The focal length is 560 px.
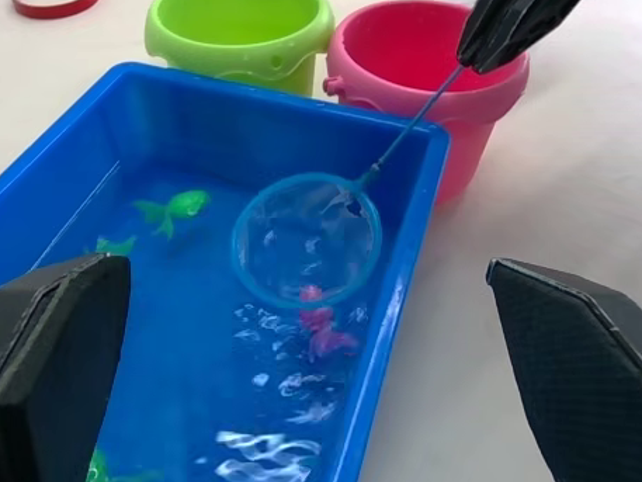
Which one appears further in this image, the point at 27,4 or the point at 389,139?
the point at 27,4

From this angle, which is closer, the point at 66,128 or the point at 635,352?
the point at 635,352

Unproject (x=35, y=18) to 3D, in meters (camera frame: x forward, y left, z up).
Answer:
(0.481, 0.257, 0.200)

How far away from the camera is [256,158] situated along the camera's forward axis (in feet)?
0.950

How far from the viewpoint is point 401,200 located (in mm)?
267

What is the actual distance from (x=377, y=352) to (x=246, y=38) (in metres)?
0.253

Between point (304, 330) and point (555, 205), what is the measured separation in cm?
18.0

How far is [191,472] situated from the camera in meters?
0.203

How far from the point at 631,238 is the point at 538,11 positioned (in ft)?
0.482

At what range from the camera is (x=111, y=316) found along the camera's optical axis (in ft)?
0.279

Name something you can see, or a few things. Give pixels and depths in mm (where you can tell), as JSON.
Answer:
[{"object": "net", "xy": [308, 241]}, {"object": "green fish", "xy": [173, 205], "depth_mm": 298}]

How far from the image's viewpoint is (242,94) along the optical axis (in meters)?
0.274

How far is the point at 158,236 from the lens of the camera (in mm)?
287

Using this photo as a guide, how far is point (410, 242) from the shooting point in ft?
0.684

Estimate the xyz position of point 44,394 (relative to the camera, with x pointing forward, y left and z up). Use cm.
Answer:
(5.9, 3.0, -1.7)

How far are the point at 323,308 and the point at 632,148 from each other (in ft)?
0.848

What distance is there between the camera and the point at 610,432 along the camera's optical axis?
2.63 inches

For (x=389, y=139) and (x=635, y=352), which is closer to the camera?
(x=635, y=352)
